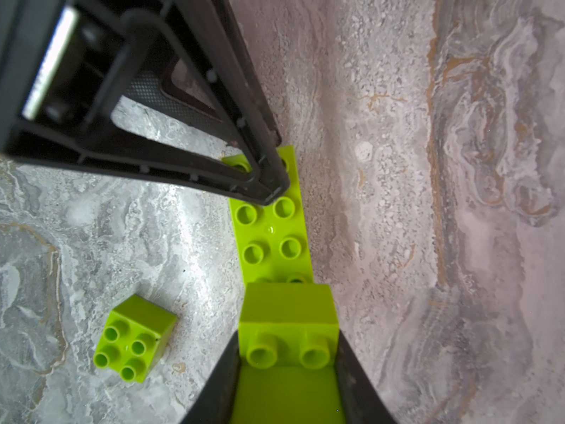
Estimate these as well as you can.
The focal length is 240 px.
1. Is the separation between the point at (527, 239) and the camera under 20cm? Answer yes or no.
yes
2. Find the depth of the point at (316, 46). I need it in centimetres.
12.9cm
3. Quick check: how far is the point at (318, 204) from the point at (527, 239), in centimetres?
12.2cm
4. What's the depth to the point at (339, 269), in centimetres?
14.4cm
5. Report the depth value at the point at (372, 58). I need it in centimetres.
12.8cm
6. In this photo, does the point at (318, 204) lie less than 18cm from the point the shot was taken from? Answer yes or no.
yes
